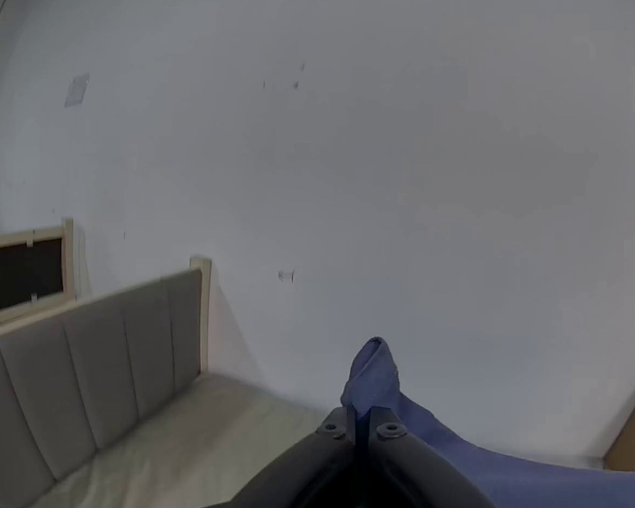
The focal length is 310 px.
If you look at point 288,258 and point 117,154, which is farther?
point 117,154

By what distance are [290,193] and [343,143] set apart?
0.657 ft

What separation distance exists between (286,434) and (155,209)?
0.865 m

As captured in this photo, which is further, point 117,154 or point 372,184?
point 117,154

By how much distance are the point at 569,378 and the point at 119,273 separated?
1676 mm

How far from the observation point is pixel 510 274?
2.275ft

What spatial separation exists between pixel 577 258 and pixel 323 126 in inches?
30.82

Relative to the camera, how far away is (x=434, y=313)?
0.772 m

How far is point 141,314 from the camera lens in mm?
690

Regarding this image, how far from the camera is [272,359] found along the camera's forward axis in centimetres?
95.3

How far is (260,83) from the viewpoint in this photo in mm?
852

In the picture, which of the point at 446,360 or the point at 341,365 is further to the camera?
the point at 341,365

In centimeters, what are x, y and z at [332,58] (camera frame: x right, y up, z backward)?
(2.4, 55.8, -77.5)

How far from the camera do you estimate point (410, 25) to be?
69.2 cm

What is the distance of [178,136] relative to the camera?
3.174 ft

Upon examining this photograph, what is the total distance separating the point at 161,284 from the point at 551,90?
116.4cm

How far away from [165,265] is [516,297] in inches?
44.79

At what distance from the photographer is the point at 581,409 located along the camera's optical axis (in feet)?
2.122

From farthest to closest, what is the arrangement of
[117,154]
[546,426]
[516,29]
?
[117,154], [546,426], [516,29]

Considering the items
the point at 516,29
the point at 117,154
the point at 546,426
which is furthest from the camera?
the point at 117,154

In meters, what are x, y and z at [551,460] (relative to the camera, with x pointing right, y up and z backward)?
(0.751, -0.685, -0.657)

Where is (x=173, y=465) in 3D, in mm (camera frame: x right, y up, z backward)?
(-360, -483, -571)

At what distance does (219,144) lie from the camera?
0.918m
